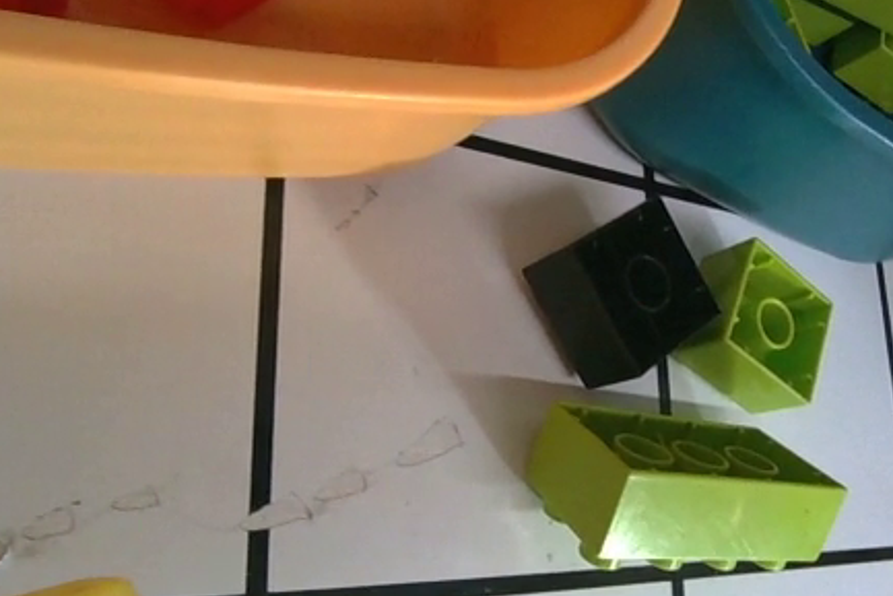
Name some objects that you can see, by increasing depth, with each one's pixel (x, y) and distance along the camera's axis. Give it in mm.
green toy brick: [663, 491]; 156 mm
black toy brick: [623, 295]; 177 mm
green toy brick: [764, 353]; 208 mm

